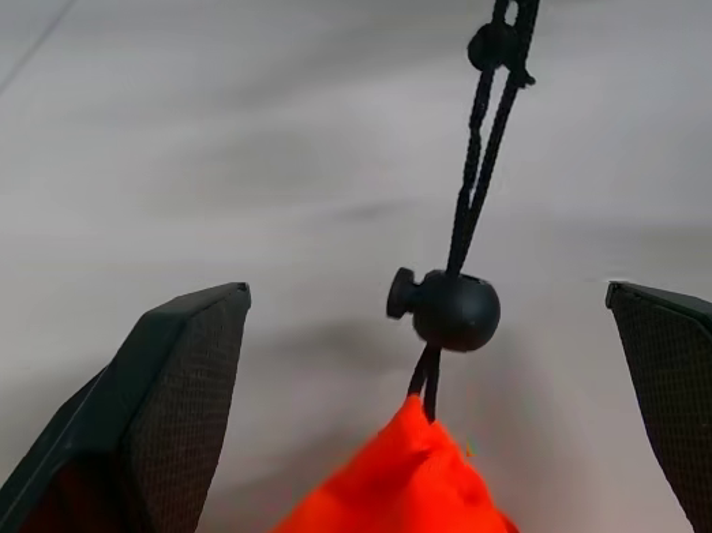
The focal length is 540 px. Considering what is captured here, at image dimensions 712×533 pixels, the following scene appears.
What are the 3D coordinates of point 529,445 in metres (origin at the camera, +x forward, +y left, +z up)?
(0.104, -0.034, -0.035)

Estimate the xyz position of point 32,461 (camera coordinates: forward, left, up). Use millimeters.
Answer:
(58, 34, -21)

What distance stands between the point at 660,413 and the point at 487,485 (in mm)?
37

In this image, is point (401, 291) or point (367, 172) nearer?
point (401, 291)

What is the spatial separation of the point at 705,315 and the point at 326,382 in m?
0.066

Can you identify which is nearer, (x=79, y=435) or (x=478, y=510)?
(x=79, y=435)

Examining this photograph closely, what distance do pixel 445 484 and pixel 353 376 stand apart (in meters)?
0.026

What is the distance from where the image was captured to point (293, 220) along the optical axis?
6.31 inches

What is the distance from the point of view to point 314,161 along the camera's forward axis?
177 millimetres

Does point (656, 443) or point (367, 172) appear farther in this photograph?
point (367, 172)

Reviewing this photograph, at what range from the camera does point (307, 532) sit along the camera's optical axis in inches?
3.60

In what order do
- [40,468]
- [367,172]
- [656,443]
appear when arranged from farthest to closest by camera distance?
[367,172], [656,443], [40,468]

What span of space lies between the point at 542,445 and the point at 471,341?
29mm

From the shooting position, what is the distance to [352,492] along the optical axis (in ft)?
0.309

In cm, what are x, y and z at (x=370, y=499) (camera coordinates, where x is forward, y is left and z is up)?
(9.3, -0.3, -4.1)

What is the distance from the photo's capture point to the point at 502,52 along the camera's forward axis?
0.098 meters

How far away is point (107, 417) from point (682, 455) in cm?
7.6

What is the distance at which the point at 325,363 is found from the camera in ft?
0.358

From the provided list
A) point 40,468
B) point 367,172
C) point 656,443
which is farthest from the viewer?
point 367,172

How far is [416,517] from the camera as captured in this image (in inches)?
3.57

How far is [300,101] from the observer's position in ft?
0.654

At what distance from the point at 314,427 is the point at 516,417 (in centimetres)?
4.1

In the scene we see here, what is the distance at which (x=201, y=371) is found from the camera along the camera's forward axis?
0.254ft
